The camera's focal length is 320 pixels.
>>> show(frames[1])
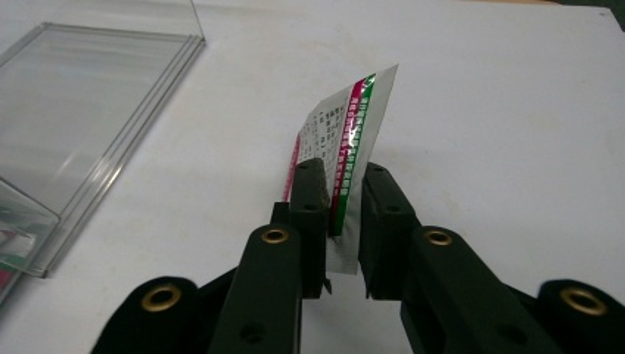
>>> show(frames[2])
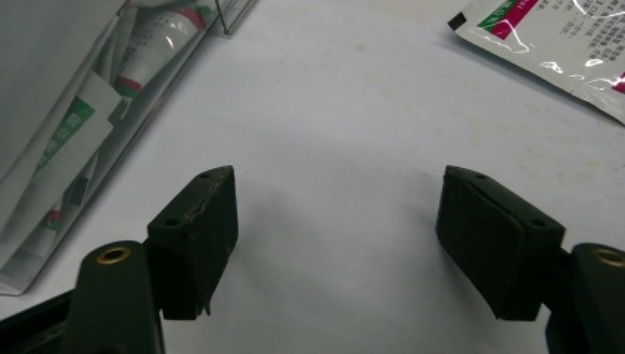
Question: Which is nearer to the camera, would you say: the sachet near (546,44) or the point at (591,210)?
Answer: The point at (591,210)

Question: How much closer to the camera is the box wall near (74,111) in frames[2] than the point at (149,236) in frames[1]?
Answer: 2.2 inches

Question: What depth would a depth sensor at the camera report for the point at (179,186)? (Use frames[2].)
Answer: About 4.7 inches

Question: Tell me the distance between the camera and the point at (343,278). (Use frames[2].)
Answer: About 4.0 inches

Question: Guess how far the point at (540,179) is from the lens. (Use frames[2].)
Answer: About 4.5 inches

